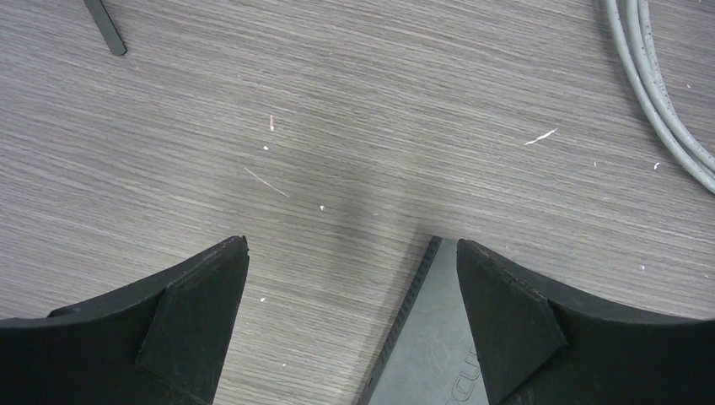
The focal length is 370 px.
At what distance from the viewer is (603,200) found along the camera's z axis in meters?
0.250

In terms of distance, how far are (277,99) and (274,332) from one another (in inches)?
6.18

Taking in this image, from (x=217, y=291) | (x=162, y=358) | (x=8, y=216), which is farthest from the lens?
(x=8, y=216)

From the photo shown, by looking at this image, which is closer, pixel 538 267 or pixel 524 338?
pixel 524 338

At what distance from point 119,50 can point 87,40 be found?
26mm

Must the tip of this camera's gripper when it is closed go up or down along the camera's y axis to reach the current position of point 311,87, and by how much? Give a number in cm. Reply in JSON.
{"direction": "up", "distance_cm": 9.9}

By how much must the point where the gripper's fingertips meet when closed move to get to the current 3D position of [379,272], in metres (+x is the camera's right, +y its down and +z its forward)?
(0.018, 0.027, 0.095)

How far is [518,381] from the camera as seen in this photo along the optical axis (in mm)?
95

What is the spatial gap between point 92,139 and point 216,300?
0.654ft

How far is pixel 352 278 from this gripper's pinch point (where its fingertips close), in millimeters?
100

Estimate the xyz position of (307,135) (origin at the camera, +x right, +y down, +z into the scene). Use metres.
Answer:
(-0.034, -0.047, 0.248)

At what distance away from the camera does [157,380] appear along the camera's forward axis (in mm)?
84

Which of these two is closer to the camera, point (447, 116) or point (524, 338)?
point (524, 338)

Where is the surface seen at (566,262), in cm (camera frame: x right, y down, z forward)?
(14.3, 4.0, 24.7)

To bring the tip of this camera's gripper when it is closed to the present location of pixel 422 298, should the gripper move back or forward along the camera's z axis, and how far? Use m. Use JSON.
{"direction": "forward", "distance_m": 0.070}

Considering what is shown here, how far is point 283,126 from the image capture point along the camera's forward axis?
0.248 meters

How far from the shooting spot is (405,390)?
0.221 m

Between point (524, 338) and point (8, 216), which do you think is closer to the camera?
point (524, 338)

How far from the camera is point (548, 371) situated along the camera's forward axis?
8.0 centimetres

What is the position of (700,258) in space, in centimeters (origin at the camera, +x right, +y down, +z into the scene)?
(23.7, 3.7, 24.9)

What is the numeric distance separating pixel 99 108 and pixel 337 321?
217 millimetres

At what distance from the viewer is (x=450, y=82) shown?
0.828ft

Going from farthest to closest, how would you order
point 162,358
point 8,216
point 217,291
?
point 8,216 > point 217,291 > point 162,358

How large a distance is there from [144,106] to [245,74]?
7.2 centimetres

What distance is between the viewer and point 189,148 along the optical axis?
24.6 centimetres

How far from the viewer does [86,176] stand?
244 mm

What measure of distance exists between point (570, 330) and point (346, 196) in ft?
0.604
